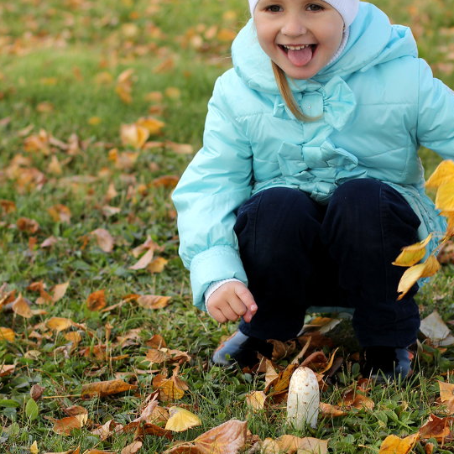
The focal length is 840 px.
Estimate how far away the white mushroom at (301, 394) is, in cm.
205.3
